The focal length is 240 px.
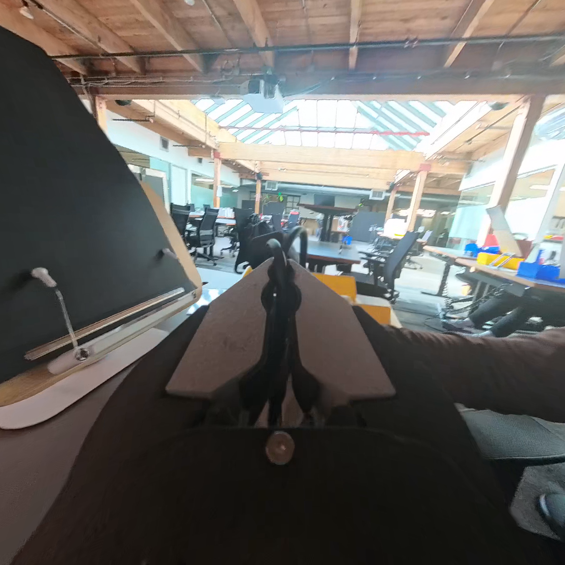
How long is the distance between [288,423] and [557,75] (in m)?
5.275

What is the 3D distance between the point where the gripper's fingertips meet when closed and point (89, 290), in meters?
0.244

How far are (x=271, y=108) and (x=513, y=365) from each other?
4.498 m

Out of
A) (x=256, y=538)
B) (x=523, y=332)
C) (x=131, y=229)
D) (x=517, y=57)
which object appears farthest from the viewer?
(x=517, y=57)

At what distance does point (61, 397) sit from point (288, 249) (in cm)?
32.5

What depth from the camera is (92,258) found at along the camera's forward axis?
282 millimetres

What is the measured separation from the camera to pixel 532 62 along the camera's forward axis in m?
3.048

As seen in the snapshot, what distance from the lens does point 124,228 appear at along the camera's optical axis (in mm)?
344

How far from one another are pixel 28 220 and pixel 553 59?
5246mm

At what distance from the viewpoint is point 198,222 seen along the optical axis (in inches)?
163.32

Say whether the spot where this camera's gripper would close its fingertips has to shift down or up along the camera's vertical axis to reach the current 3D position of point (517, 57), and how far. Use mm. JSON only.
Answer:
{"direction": "up", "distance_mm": 2896}

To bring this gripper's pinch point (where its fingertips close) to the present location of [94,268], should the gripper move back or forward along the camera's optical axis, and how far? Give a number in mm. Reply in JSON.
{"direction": "forward", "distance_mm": 127}

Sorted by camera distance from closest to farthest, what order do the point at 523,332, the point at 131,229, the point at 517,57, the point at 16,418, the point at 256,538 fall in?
the point at 256,538 < the point at 16,418 < the point at 131,229 < the point at 523,332 < the point at 517,57

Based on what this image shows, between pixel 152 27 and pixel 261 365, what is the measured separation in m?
5.436

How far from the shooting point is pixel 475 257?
2.769 metres

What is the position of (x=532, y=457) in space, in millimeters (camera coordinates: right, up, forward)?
(367, -256, 348)

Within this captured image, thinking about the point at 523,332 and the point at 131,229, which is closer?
the point at 131,229

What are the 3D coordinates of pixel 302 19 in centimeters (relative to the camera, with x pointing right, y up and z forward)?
(26.0, 339.5, 305.7)

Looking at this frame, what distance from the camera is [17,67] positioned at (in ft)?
1.023

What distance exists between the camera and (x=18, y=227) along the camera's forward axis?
0.227 metres

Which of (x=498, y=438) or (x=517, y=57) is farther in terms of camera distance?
(x=517, y=57)

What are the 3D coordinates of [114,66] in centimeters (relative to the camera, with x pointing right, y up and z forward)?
(-312.9, 400.9, 440.2)

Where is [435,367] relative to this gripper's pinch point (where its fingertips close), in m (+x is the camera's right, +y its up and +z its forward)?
(0.205, -0.129, 0.164)

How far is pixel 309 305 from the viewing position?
9.5cm

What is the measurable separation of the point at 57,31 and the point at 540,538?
6807mm

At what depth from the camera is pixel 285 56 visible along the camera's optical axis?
12.137 feet

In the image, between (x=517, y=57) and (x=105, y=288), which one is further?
(x=517, y=57)
